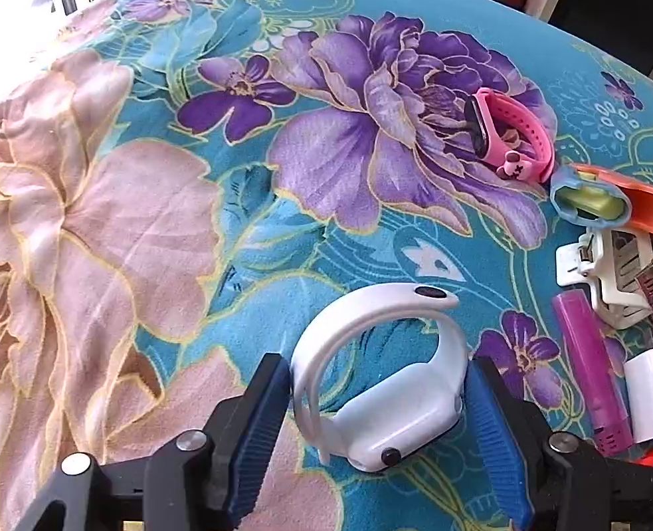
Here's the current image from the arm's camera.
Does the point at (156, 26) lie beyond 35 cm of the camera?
no
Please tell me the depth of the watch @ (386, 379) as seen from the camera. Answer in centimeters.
13.5 cm.
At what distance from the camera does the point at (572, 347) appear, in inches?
Roughly 6.1 in.
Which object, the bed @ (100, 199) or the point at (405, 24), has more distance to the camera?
The point at (405, 24), it's more distant.
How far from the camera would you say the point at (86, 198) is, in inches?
The depth is 7.0 in.
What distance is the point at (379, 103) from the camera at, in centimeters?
The point at (379, 103) sits about 22.1 cm away.
